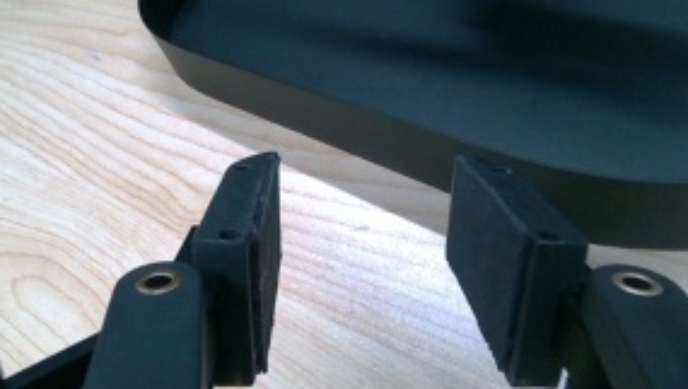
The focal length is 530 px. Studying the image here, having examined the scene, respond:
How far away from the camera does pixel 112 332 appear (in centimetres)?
6.1

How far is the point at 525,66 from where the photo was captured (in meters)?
0.19

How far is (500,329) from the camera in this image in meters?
0.08

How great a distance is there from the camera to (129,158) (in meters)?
0.22

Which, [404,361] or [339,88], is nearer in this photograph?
[404,361]

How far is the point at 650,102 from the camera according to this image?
0.544 ft

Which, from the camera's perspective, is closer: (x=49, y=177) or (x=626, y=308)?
(x=626, y=308)

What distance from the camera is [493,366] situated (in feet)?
0.44

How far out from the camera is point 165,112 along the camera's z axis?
23.0 centimetres

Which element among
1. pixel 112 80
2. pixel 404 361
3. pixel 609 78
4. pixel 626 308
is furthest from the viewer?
pixel 112 80

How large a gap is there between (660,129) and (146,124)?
19.5cm

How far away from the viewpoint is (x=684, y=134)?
0.513 ft

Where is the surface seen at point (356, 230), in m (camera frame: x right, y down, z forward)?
(0.004, 0.011, 0.168)

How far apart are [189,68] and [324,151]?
0.07m

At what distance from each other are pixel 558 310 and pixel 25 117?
26.9cm

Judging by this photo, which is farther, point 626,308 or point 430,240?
point 430,240

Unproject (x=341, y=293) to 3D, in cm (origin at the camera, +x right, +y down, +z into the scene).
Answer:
(-0.1, 2.9, 15.7)

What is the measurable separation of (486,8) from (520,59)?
0.03m

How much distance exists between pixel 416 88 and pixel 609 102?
0.211 feet

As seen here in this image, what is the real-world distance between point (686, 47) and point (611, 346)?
0.15 meters

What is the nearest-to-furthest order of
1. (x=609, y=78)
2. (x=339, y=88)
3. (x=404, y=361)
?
1. (x=404, y=361)
2. (x=609, y=78)
3. (x=339, y=88)

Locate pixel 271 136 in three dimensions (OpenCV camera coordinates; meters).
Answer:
(-0.028, -0.023, 0.203)

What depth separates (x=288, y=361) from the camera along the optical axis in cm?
14.8
